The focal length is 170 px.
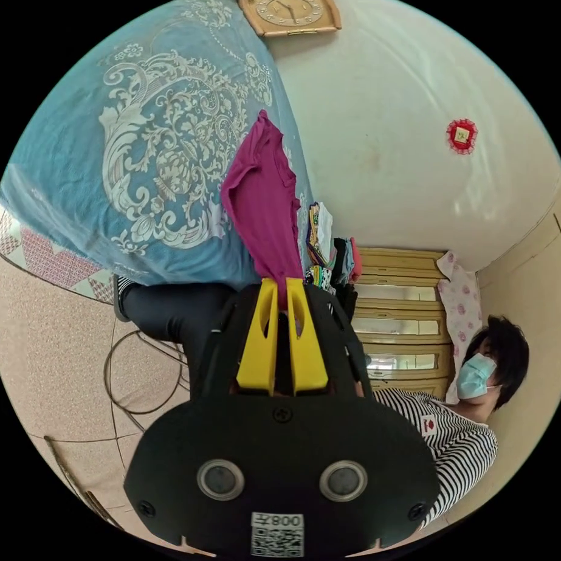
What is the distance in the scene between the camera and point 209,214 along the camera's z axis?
360 mm

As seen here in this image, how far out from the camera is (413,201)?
4.819 ft

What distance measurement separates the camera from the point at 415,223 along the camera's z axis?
1.790 meters

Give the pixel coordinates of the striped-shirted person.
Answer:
[456, 438]

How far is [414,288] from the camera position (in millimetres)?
2131

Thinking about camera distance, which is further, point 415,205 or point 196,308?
point 415,205

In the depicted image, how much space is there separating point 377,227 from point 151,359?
2768 mm

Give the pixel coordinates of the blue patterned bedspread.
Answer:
[110, 170]

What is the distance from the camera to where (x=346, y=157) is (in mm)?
1239

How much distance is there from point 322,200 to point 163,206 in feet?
6.224

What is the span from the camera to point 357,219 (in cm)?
202.6

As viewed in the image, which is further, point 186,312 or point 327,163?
point 327,163

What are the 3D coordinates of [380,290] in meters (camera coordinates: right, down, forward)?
(1.492, 0.143, 2.293)

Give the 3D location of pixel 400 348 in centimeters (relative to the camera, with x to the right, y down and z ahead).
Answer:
(168.4, 94.2, 193.8)

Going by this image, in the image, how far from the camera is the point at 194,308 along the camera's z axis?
39.6 centimetres

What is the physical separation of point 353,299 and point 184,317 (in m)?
1.771

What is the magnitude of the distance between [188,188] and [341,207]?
6.416 feet

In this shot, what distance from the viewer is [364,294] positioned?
7.735 feet

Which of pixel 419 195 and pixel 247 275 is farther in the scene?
pixel 419 195
